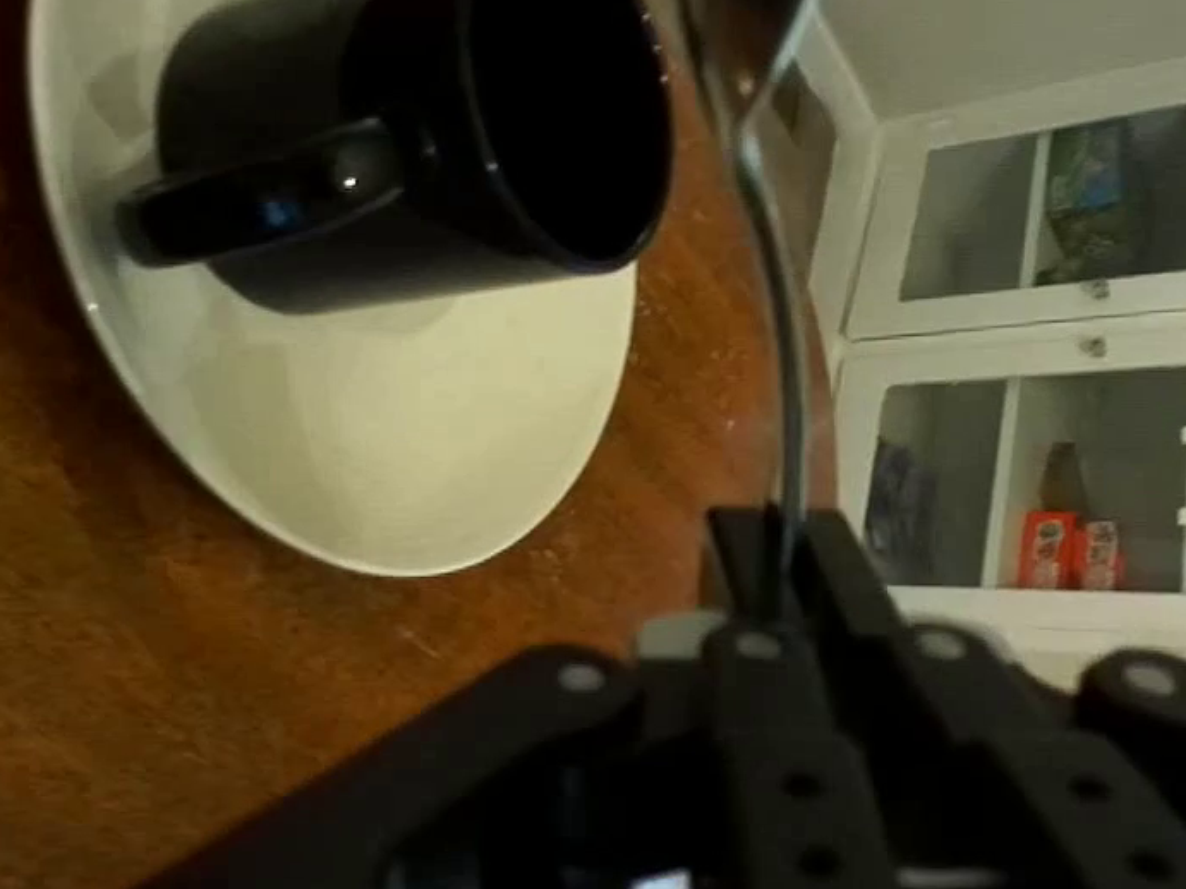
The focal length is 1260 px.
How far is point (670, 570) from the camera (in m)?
0.49
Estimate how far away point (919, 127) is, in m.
2.45
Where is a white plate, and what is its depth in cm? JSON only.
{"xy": [393, 455], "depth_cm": 35.4}
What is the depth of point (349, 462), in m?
0.34
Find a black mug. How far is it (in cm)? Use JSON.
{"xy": [411, 108], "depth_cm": 25.2}
